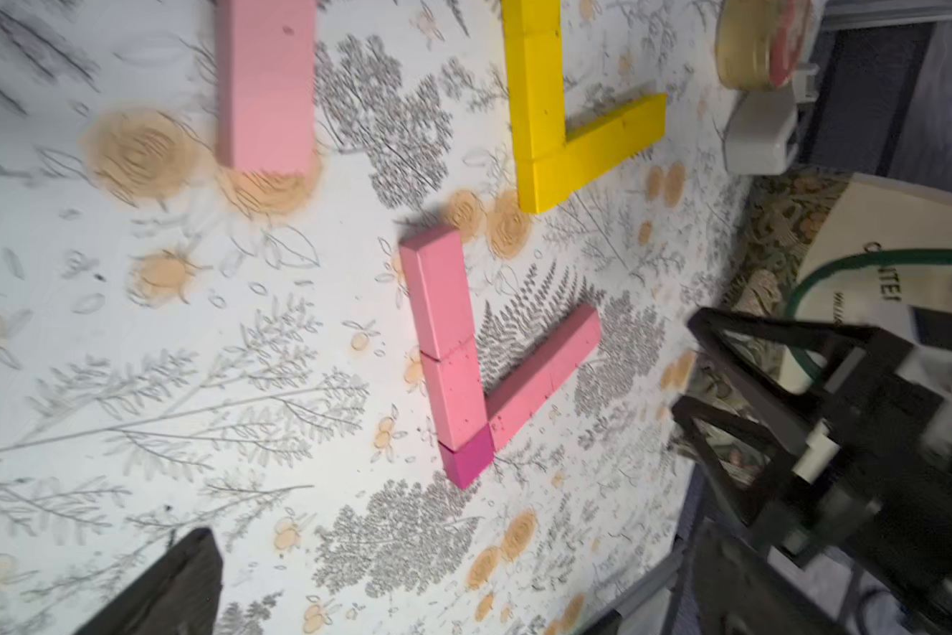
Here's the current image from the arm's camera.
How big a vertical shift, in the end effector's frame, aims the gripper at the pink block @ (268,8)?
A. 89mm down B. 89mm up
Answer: B. 89mm up
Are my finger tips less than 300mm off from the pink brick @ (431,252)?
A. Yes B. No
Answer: A. Yes
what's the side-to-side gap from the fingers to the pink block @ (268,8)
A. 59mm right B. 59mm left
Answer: B. 59mm left
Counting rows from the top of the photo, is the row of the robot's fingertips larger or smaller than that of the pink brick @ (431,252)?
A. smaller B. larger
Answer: B. larger
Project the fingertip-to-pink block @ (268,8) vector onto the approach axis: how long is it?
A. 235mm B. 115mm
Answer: B. 115mm
